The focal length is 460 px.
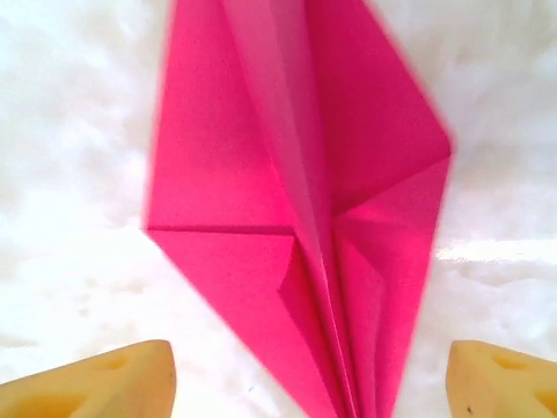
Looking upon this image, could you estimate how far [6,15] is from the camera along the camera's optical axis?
179mm

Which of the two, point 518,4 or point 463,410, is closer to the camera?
point 463,410

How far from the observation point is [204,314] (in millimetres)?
175

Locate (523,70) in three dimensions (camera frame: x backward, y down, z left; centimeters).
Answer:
(-15.7, -5.0, -8.9)

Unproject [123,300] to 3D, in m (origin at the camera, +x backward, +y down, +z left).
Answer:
(-0.179, 0.035, 0.059)

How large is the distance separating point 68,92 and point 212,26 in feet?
0.210

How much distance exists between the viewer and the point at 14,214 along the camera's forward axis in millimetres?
182

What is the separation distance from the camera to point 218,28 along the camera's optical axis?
15.5 cm

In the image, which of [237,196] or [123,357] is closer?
[123,357]

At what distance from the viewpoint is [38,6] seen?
0.580 feet

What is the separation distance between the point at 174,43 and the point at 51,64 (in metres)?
0.051

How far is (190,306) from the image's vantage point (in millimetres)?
176

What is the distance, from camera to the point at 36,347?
0.603 ft

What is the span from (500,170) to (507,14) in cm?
5.7

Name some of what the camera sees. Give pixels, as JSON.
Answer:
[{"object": "magenta-pink paper plane", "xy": [309, 174]}]

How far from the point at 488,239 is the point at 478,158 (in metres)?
0.030

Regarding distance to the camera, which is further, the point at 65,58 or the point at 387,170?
the point at 65,58

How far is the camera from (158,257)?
0.176 m
